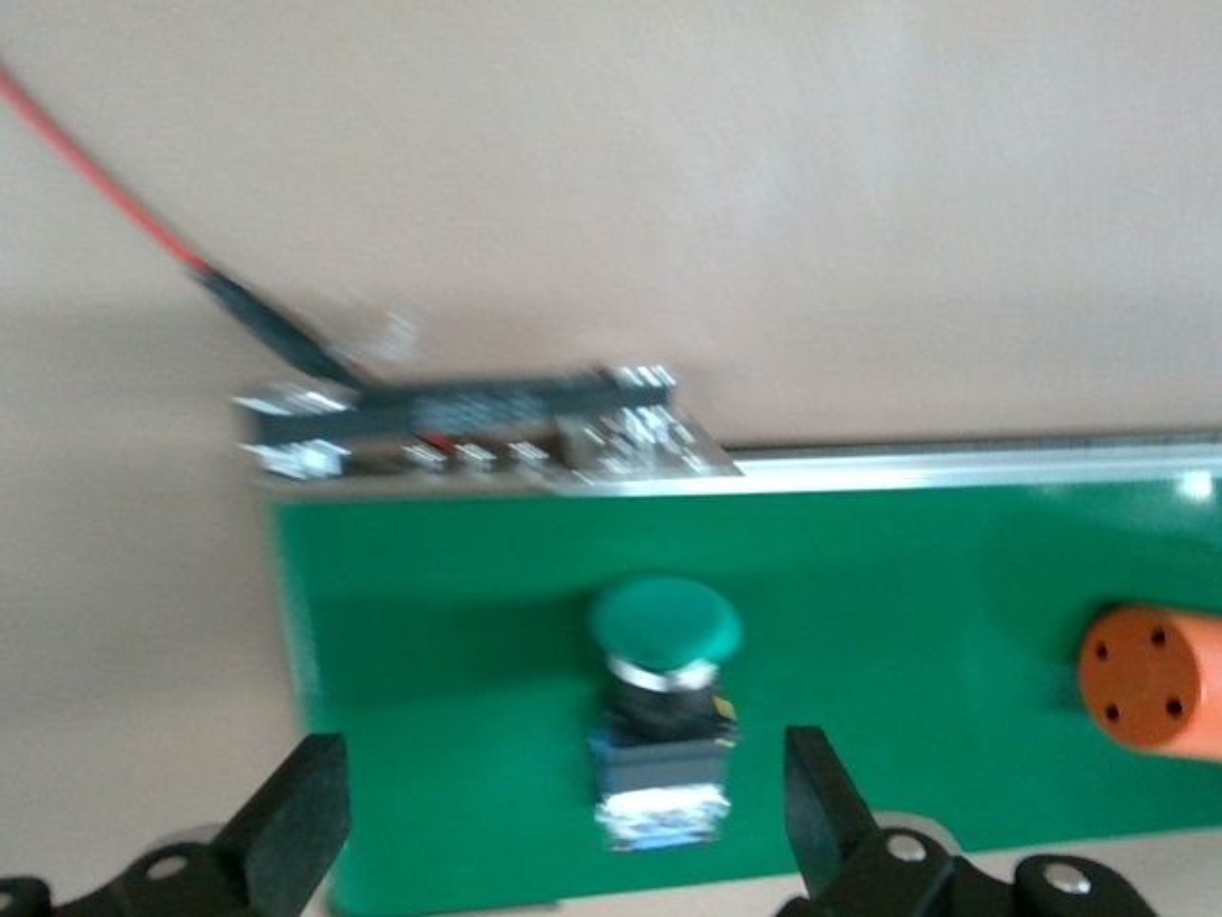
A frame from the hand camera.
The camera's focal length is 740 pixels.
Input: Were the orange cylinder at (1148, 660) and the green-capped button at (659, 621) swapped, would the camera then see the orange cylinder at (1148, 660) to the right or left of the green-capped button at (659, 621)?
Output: left
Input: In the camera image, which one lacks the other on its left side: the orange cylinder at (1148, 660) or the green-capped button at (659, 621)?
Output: the green-capped button
